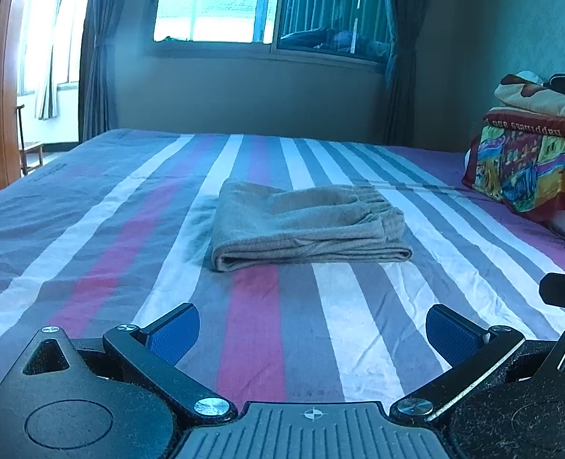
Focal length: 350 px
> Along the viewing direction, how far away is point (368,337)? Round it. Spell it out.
Thirty-four centimetres
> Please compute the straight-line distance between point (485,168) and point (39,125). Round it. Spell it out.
Three hundred seventy centimetres
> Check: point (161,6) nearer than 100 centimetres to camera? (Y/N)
N
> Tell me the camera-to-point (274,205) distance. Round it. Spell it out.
Sixty centimetres
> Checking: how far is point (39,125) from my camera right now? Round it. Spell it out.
Two hundred seventy-six centimetres
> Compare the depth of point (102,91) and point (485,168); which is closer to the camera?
Point (485,168)
